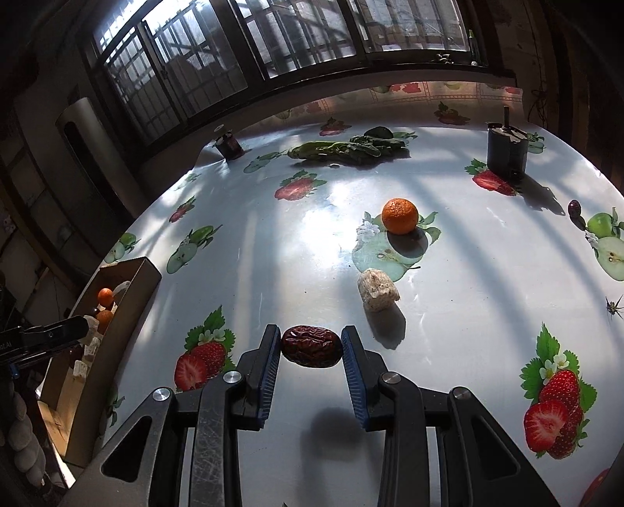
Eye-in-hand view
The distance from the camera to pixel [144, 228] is 17.5 in.
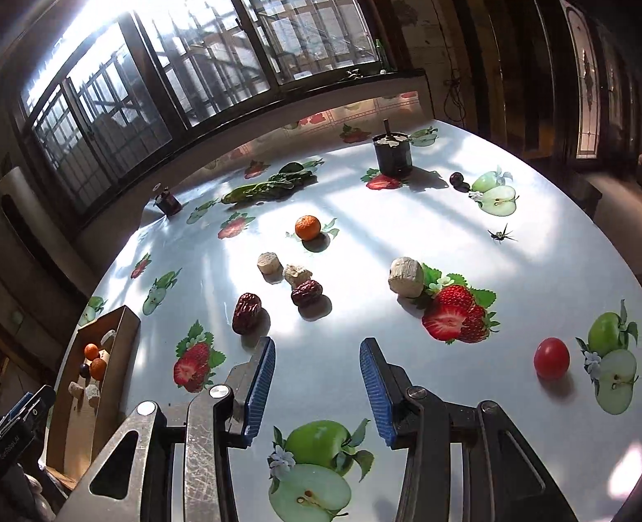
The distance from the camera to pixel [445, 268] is 8.8 in.
